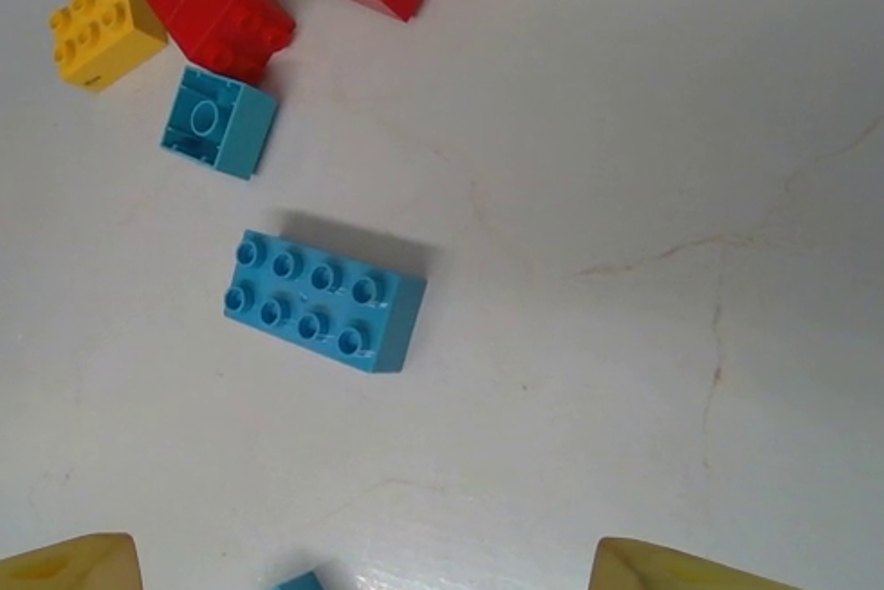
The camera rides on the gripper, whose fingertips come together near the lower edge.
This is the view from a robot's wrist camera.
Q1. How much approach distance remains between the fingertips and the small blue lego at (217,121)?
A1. Approx. 18.7cm

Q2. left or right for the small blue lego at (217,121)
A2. Left

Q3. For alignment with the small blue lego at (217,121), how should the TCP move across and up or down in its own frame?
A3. Left 5.2cm / up 2.1cm

